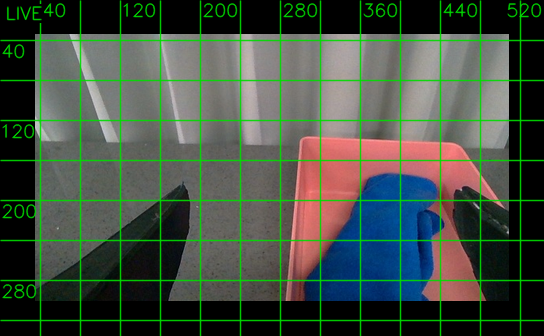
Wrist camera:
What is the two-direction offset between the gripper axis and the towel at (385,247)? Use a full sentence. To center the towel at (385,247) on the tool axis, the gripper moves 4.2 inches right and 9.8 inches down.
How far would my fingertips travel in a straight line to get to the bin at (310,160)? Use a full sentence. The straight-line distance between the gripper tips and the bin at (310,160) is 16.6 inches.
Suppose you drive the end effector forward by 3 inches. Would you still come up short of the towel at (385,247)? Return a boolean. True
